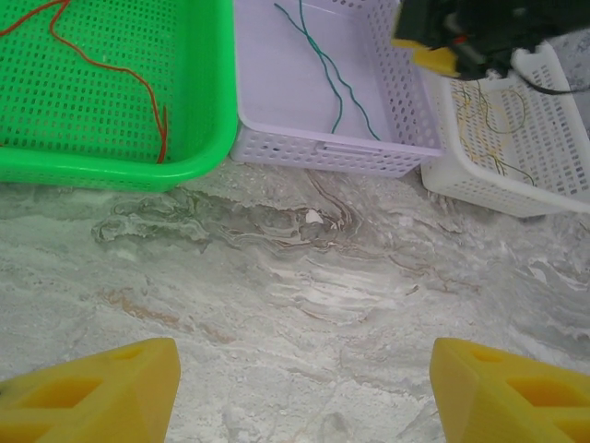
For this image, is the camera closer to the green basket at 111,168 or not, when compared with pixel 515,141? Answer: yes
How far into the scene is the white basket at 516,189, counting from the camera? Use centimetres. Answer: about 41.6 centimetres
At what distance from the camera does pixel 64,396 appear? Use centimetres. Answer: about 7.2 centimetres
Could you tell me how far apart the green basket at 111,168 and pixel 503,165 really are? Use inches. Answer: about 22.9 inches
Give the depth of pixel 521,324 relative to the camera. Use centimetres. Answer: about 47.7 centimetres
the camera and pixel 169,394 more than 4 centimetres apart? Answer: yes
